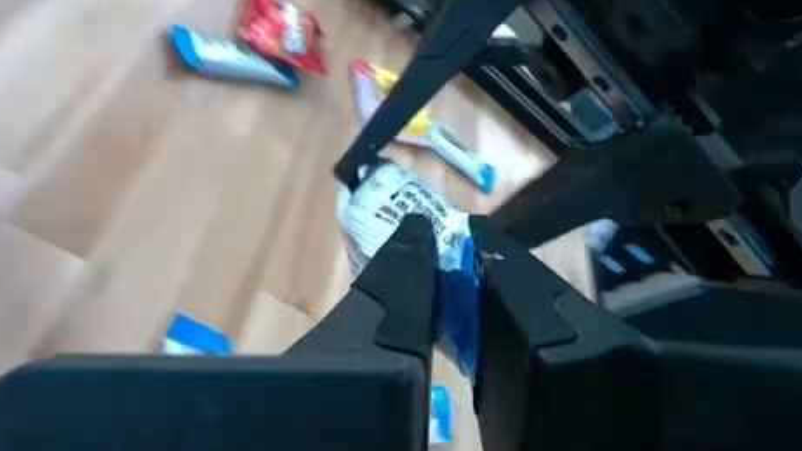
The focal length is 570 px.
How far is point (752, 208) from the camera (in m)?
0.160
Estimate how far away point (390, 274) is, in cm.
7.7
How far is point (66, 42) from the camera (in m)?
0.304
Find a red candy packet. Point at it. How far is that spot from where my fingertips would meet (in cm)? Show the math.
Where the fingertips would meet: at (445, 246), depth ~ 11.0 cm
Red candy packet: at (279, 28), depth ~ 40.8 cm
Ahead = object depth - fingertip depth = 40.8 - 11.0 = 29.8 cm
Right of the fingertips ~ -9.3 cm
Down from the fingertips ~ -10.5 cm
Distance = sqrt(ahead**2 + right**2 + down**2) = sqrt(29.8**2 + (-9.3)**2 + (-10.5)**2) = 32.9 cm
